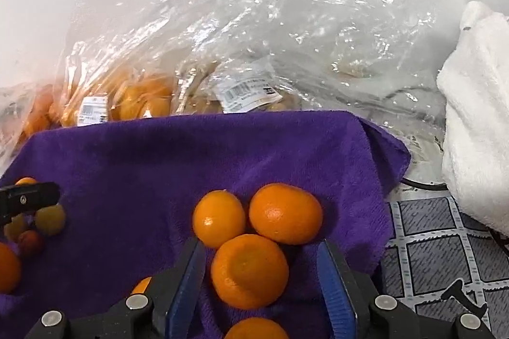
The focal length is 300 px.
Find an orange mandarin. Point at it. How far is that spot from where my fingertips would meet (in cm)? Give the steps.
Where the fingertips would meet: at (263, 252), depth: about 12.9 cm
Orange mandarin: at (249, 271), depth: about 13.6 cm
Ahead = object depth - fingertip depth = 13.6 - 12.9 = 0.7 cm
Right of the fingertips: about -0.7 cm
Down from the fingertips: about 1.2 cm
Straight-line distance = sqrt(ahead^2 + right^2 + down^2) = sqrt(0.7^2 + (-0.7)^2 + 1.2^2) = 1.6 cm
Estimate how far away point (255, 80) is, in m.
0.246
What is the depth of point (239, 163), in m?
0.221
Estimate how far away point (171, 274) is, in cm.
9.0
